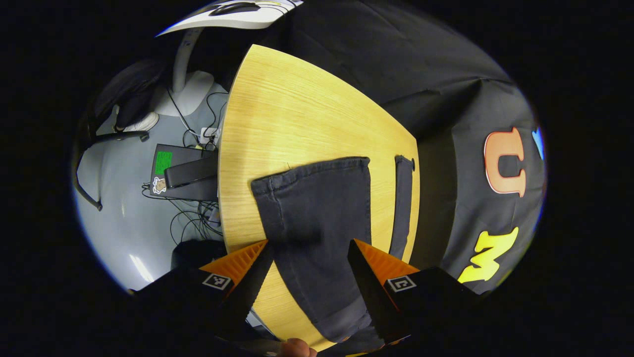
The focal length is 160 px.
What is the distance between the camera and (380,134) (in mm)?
308

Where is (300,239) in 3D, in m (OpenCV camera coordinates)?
(-0.016, 0.070, 0.158)

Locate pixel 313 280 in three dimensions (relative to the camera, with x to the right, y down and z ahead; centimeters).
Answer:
(-0.3, 14.4, 16.8)

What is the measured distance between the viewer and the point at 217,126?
28.92 inches

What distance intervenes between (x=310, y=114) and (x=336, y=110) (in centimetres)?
5.6

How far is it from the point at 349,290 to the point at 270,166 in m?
0.264

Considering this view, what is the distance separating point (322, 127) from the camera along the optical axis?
188 millimetres

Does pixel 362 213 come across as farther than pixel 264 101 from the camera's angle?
Yes

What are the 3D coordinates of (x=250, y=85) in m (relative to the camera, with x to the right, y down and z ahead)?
(-0.066, -0.111, 0.123)

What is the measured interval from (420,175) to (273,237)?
0.698m

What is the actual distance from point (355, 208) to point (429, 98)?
0.726 m

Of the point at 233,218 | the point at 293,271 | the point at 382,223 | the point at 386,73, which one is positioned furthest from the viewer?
the point at 386,73

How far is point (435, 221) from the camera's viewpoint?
1.746 feet

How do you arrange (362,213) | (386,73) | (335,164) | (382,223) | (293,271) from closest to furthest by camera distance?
(293,271), (335,164), (362,213), (382,223), (386,73)

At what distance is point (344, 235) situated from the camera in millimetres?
209

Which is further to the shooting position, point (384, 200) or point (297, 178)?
point (384, 200)

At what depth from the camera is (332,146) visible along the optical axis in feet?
0.654

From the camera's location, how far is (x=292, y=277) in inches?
5.89

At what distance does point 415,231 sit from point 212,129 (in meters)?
1.210

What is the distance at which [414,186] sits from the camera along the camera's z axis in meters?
0.525

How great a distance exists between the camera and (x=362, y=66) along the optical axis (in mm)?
479

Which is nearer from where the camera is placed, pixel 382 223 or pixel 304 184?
pixel 304 184

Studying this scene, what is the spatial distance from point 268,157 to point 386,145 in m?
0.284
